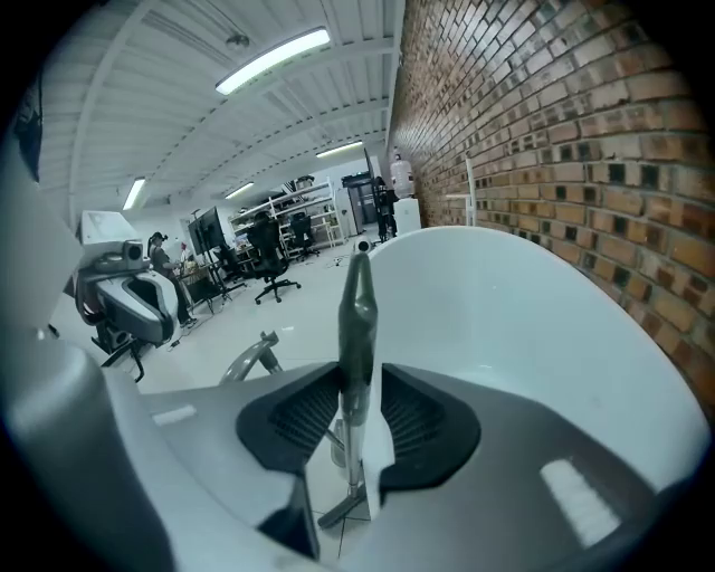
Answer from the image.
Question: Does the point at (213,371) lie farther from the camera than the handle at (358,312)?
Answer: Yep

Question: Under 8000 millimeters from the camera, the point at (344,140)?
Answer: Yep

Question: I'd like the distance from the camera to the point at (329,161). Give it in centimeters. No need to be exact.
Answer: 410

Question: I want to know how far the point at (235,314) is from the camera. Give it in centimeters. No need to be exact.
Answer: 199

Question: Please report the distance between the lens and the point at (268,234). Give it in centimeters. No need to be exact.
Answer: 190

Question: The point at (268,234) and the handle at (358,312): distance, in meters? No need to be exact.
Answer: 2.24

